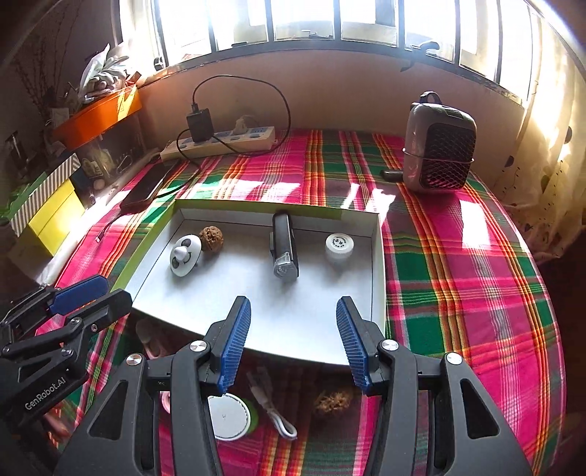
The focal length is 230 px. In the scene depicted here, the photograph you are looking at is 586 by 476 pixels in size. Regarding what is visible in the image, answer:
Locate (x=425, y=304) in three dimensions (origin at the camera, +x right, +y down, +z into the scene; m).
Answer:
(0.123, 0.054, 0.175)

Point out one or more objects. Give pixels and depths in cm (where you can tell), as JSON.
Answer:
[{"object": "black cylinder torch", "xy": [284, 249], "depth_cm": 19.7}, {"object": "white disc", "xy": [227, 415], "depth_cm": 10.7}, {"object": "white cable", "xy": [270, 406]}, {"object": "walnut", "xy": [211, 238], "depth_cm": 22.1}, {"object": "small mesh-fronted fan", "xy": [440, 146]}, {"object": "shallow white tray", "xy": [379, 256], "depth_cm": 18.5}]

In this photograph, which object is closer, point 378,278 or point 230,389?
point 230,389

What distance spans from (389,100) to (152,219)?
0.52 metres

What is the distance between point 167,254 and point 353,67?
481 mm

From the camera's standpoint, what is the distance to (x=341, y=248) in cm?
20.3

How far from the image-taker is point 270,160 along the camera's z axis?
0.37m

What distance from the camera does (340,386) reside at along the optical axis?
0.14 m

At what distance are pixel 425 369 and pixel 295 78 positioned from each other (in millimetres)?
519

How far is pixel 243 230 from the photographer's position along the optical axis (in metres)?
0.25

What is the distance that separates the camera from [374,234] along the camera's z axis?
218 millimetres

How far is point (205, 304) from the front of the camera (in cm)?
19.4

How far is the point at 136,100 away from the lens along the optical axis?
37.6cm

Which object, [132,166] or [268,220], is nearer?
[268,220]

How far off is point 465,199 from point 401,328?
0.868ft

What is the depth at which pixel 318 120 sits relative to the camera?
45.5 centimetres

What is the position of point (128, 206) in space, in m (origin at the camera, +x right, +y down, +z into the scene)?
(-0.279, -0.067, 0.309)

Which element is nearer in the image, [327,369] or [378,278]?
[327,369]
